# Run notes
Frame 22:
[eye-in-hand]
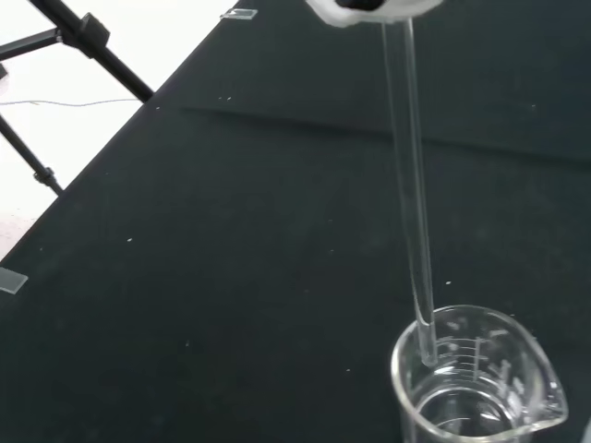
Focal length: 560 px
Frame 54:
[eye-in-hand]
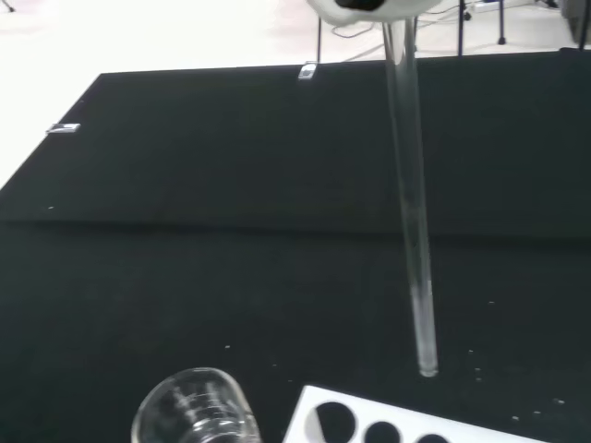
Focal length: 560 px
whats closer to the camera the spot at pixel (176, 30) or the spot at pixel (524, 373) the spot at pixel (524, 373)
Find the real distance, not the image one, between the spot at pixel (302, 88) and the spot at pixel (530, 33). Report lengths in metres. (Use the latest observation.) 1.733 meters
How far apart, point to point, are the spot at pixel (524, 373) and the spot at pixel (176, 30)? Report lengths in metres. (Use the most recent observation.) 2.433 meters
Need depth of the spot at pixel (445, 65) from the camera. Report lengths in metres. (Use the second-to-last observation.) 0.576 meters
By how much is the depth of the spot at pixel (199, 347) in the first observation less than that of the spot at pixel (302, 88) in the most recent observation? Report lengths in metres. 0.361 meters
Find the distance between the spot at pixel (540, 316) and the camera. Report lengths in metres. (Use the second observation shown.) 0.463 meters
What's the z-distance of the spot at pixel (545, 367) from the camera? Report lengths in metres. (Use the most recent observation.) 0.431 meters
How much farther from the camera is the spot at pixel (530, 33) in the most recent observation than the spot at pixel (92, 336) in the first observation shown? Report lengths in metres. 1.731 meters
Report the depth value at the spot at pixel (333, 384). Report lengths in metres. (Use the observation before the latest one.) 0.375 meters
